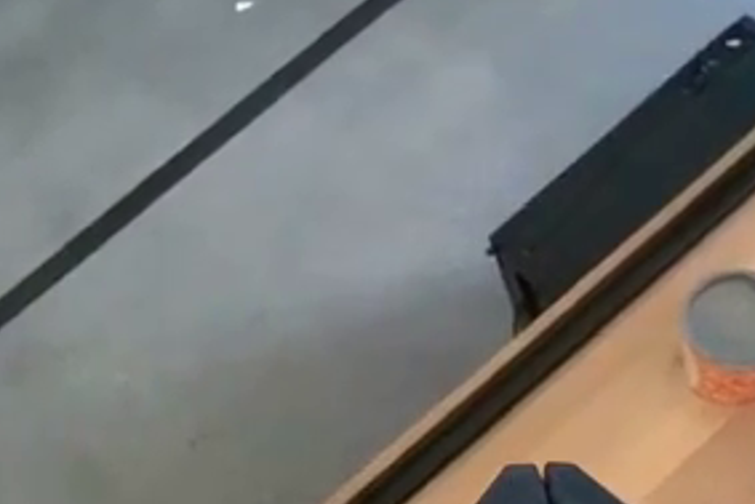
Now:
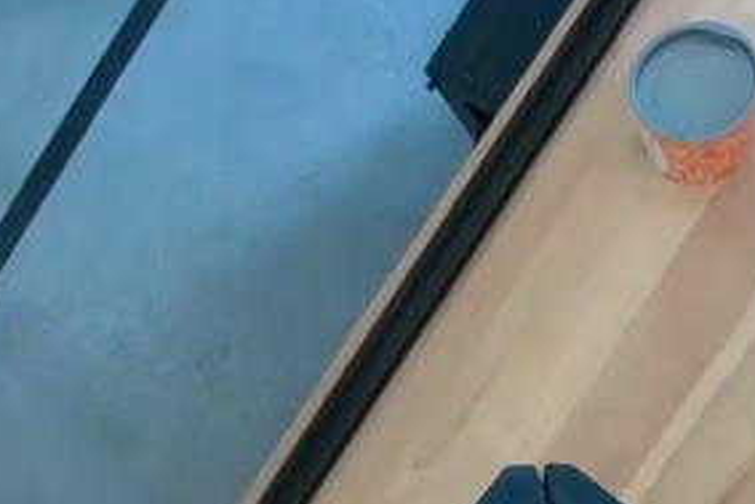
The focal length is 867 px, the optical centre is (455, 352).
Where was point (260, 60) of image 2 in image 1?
[334, 184]
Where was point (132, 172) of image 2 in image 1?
[186, 249]
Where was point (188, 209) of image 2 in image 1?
[228, 297]
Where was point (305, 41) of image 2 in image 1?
[380, 179]
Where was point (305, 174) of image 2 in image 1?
[346, 296]
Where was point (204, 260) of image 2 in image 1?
[228, 347]
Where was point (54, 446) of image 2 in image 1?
[27, 483]
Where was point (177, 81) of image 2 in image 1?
[254, 182]
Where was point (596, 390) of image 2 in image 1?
out of view
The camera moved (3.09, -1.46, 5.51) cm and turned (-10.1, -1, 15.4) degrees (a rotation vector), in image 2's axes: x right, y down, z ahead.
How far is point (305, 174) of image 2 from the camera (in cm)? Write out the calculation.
Match in image 1: (346, 296)
Lens distortion: small
Without the rotation = (346, 296) rotated by (10.1, 1, -15.4) degrees = (327, 171)
Disparity in x = 327 - 305 = 22 px
Pixels from centre = 327 - 455 = -128 px
Depth = (focal length × move right - pixels from centre × move ahead) / disparity = (867 × 3.09 - (-128) × 5.51) / 22 = (2679.03 - (-705.28)) / 22 = 3384.31 / 22 = 153.8 cm
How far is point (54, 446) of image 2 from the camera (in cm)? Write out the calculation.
Match in image 1: (27, 483)
Lens distortion: small
Without the rotation = (27, 483) rotated by (10.1, 1, -15.4) degrees = (83, 434)
Disparity in x = 83 - 54 = 29 px
Pixels from centre = 83 - 455 = -372 px
Depth = (focal length × move right - pixels from centre × move ahead) / disparity = (867 × 3.09 - (-372) × 5.51) / 29 = (2679.03 - (-2049.72)) / 29 = 4728.75 / 29 = 163.1 cm
